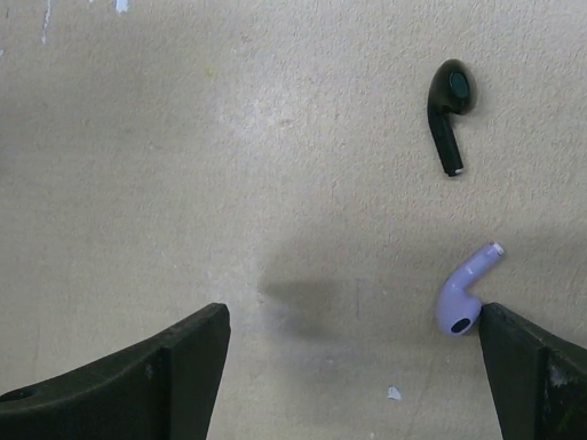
The camera is separated from the black earbud located at <453, 92> by 12.1 cm.
The black earbud located at <453, 92> lies to the gripper's right.
The lavender earbud located at <458, 309> sits 3.5 cm from the gripper's fingertips.
